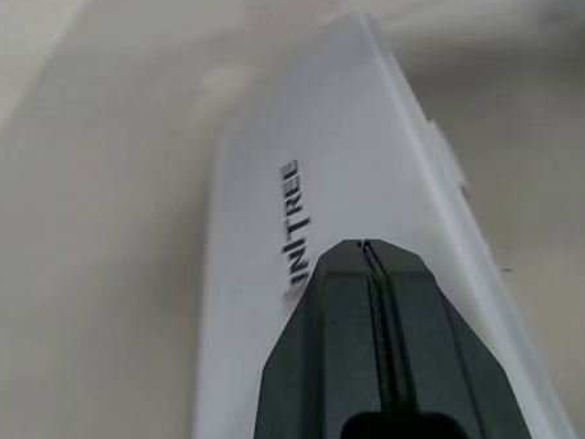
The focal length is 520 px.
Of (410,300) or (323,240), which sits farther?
(323,240)

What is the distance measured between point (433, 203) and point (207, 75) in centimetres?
26.4

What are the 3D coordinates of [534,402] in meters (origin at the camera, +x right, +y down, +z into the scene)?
(0.041, 0.031, 0.083)

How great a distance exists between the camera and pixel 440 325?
0.067 meters

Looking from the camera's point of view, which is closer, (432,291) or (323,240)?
(432,291)

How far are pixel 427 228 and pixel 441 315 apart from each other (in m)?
0.044

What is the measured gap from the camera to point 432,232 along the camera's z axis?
108 mm

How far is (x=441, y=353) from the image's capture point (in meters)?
0.063

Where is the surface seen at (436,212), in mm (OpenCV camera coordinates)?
(31, -1, 111)

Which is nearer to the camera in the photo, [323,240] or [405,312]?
[405,312]

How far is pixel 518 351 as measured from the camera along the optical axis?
8.8cm

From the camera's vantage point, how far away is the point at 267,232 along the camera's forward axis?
0.148 metres

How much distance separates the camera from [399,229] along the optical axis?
114 mm

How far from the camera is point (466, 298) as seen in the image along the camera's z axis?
3.73 inches

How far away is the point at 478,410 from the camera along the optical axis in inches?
2.30

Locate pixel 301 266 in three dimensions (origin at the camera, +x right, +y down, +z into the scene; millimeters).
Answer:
(2, 11, 126)

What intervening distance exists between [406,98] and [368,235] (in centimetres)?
5.1

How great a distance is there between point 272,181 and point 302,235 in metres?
0.035

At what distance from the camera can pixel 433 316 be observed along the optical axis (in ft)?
0.222
